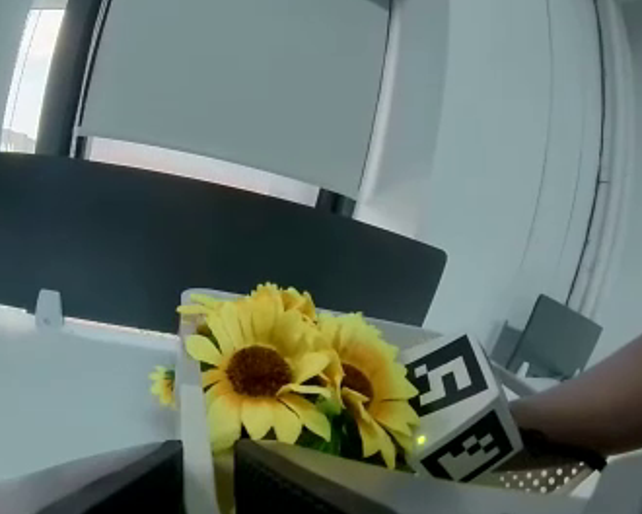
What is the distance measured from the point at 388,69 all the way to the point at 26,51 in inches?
33.80

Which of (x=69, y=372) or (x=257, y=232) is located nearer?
(x=69, y=372)

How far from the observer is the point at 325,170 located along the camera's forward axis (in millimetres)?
749

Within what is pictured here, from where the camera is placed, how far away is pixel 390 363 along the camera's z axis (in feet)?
0.62

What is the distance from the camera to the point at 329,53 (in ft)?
2.29

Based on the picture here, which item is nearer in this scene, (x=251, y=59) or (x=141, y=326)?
(x=141, y=326)

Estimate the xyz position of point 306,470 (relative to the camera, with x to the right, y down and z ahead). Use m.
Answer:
(0.000, 0.061, 0.074)

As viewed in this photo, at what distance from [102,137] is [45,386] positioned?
53.1cm

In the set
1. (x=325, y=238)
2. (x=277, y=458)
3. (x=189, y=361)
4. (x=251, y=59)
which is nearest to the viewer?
(x=277, y=458)

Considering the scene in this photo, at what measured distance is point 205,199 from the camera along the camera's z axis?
378mm

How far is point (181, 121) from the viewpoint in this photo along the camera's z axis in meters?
0.57

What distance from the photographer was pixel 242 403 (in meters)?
0.12

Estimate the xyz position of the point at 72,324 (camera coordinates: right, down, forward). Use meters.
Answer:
(-0.360, 0.094, 0.322)

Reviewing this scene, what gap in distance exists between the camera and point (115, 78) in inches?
19.02

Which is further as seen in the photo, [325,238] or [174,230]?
[325,238]

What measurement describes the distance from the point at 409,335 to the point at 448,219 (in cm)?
39.5

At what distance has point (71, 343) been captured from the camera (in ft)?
0.93

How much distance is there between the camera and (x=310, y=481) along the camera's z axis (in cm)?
6.7

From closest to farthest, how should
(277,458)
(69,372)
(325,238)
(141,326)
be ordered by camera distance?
(277,458) < (69,372) < (141,326) < (325,238)

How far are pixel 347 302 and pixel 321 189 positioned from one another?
0.42 metres

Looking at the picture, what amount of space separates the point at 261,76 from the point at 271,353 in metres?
0.67

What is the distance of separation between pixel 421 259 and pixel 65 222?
22.91 inches

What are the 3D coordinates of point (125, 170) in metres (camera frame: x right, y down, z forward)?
(-0.242, -0.123, 0.321)
